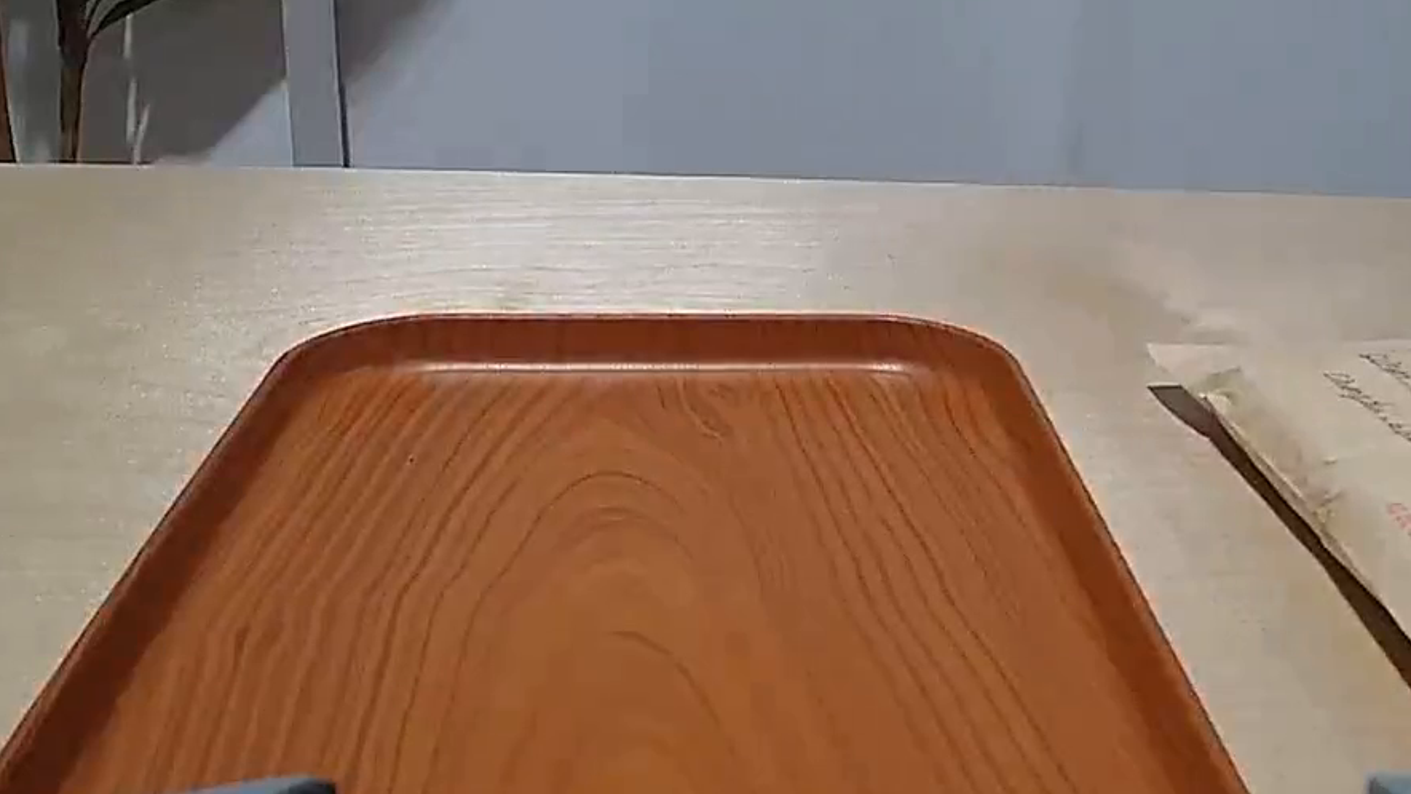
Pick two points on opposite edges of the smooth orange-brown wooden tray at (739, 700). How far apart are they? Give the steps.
Real size ≈ 17.3 cm
Edges: (33, 703), (1187, 685)
Apparent size = √((1187 − 33)² + (703 − 685)²) = 1154 px
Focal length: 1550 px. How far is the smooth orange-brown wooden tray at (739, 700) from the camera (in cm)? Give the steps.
Distance from the camera = focal length × real size / apparent size = 1550 × 17.3 / 1154 = 23.2 cm
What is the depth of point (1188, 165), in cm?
157.6
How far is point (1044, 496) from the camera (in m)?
0.31
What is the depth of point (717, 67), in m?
1.66
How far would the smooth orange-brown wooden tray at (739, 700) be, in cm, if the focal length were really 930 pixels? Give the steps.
Distance from the camera = focal length × real size / apparent size = 930 × 17.3 / 1154 = 13.9 cm
